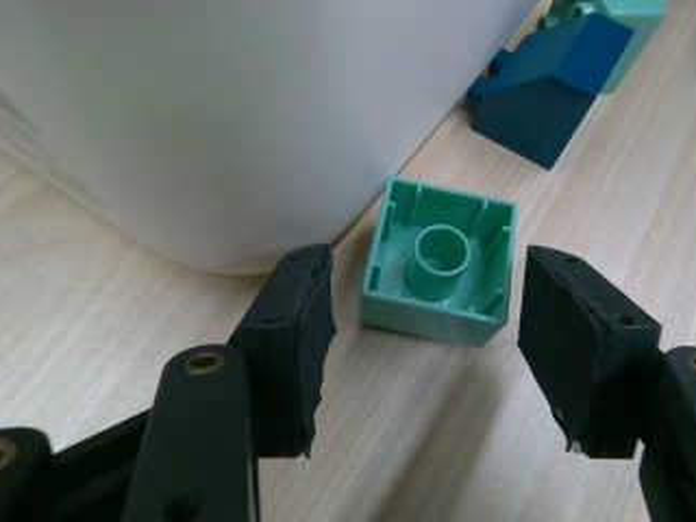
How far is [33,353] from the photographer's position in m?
0.118

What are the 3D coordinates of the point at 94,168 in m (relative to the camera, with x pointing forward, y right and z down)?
(0.081, -0.041, -0.015)

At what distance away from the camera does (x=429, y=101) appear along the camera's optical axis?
0.115m

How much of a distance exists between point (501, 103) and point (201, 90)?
0.326ft

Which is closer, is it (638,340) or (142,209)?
(638,340)

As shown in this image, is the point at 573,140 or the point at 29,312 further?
the point at 573,140

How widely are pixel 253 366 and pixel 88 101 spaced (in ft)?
0.136

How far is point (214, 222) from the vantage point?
90 millimetres

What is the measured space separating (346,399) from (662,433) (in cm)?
6.8

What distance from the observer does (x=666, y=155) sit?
0.477 ft

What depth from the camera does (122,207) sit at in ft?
0.307

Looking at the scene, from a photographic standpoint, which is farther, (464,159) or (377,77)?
(464,159)

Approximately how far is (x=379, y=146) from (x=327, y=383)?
5.7cm

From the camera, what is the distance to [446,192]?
0.327ft

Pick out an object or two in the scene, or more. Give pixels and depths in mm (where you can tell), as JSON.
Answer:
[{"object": "green square plastic brick", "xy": [440, 262]}, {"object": "dark blue sloped brick", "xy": [544, 90], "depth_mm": 122}, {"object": "light teal brick", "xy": [625, 9]}]

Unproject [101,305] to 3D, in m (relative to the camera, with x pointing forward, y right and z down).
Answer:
(0.123, -0.061, 0.011)

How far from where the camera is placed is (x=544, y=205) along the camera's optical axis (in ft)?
0.448

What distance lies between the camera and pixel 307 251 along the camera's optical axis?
0.094 m
